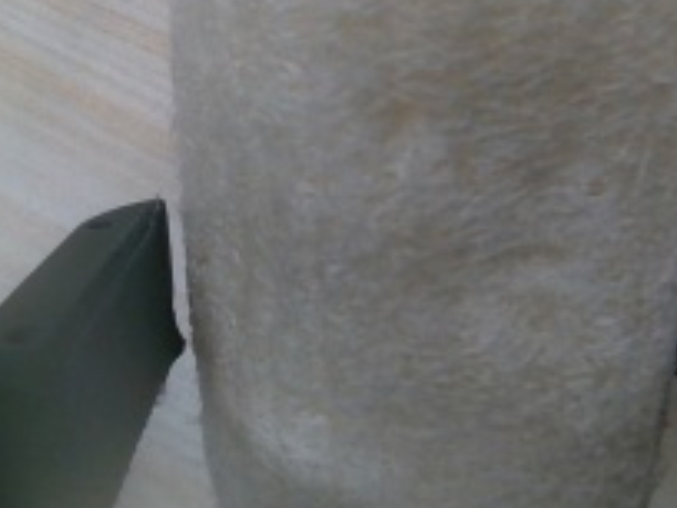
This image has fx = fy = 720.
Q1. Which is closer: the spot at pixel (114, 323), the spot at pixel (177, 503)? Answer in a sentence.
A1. When the spot at pixel (114, 323) and the spot at pixel (177, 503) are compared by distance to the camera, the closer is the spot at pixel (114, 323).

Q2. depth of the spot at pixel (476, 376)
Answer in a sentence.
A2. The distance between the camera and the spot at pixel (476, 376) comes out to 2.8 inches.

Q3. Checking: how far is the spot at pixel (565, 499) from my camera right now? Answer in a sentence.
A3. The spot at pixel (565, 499) sits 3.0 inches from the camera.

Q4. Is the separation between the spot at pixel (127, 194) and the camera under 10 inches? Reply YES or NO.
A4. YES.

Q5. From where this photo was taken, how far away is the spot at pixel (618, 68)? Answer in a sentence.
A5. Measured from the camera, the spot at pixel (618, 68) is 2.4 inches away.

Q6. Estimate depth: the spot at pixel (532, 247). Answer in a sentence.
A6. The distance from the camera to the spot at pixel (532, 247) is 2.7 inches.

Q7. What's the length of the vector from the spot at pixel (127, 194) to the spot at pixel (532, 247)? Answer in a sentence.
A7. The spot at pixel (127, 194) and the spot at pixel (532, 247) sit about 3.8 inches from each other.

